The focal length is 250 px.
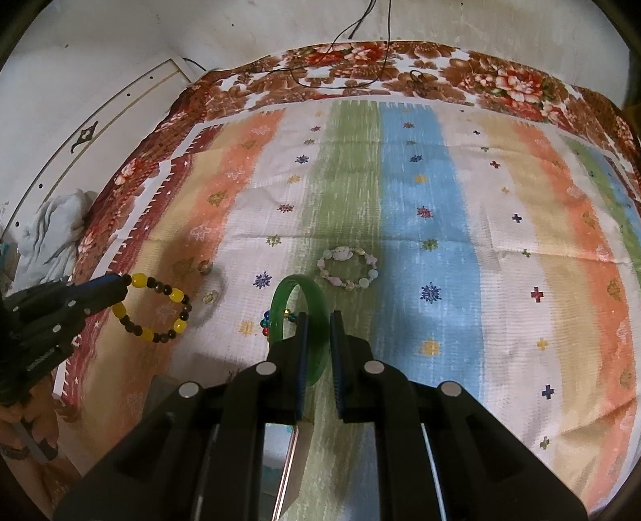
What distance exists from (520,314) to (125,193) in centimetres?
83.1

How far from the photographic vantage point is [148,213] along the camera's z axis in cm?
42.8

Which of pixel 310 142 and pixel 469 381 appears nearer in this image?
pixel 469 381

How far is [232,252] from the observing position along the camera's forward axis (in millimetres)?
324

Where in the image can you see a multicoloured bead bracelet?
(266,322)

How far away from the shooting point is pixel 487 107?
1.457 feet

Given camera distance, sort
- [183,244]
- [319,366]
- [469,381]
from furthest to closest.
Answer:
[183,244]
[469,381]
[319,366]

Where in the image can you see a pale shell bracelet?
[348, 268]

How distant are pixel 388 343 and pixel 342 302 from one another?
0.215 feet

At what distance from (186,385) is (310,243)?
0.252 metres

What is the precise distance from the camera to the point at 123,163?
610 mm

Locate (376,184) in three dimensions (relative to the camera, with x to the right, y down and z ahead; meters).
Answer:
(0.081, -0.110, 0.344)

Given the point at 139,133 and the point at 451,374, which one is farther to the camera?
the point at 139,133

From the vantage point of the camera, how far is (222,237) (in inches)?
13.45

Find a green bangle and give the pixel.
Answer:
(295,300)

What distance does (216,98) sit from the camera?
68.1 centimetres

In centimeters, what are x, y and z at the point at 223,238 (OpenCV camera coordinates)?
(-14.0, -3.1, 34.1)

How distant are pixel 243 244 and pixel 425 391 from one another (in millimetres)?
300

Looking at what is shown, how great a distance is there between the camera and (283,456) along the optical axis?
18.2cm

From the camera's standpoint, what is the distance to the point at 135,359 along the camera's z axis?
0.818 ft
